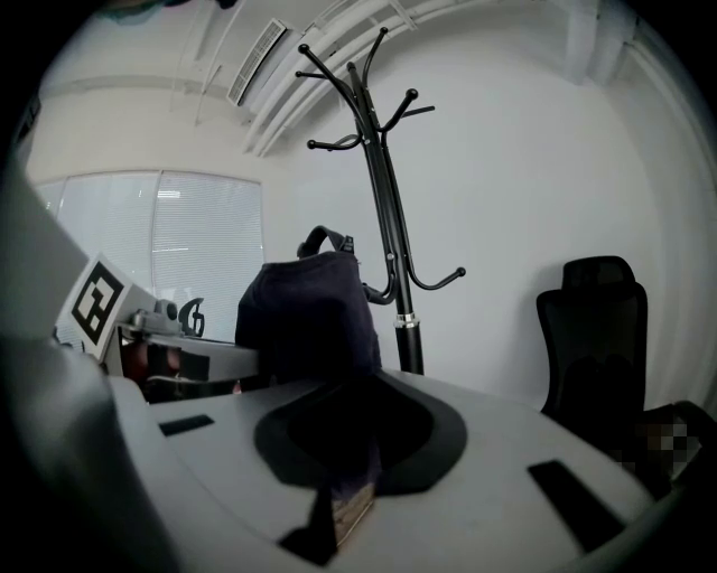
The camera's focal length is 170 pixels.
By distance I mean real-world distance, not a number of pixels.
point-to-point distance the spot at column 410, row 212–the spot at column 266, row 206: 1.669 m
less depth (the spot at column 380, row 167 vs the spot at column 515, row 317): the spot at column 380, row 167
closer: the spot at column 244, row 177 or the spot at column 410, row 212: the spot at column 410, row 212
